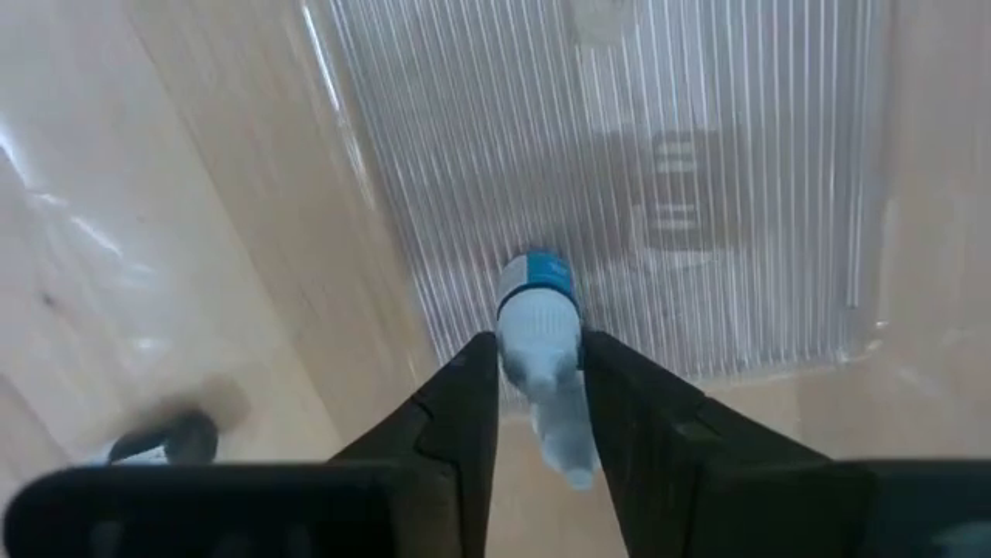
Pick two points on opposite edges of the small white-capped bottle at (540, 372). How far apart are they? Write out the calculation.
True size ≈ 1.3 cm
Endpoints: (509, 376), (576, 368)
Size in the image = √((576 - 509)² + (376 - 368)²) = 67 px
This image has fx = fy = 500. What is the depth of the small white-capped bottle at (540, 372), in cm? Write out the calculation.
Depth = focal length · true size / size in the image = 500 · 1.3 / 67 = 9.7 cm
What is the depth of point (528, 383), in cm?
9.7
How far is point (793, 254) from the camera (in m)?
0.133
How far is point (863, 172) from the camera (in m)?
0.123
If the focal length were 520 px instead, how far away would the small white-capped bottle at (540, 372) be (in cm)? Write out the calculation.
Depth = focal length · true size / size in the image = 520 · 1.3 / 67 = 10.1 cm
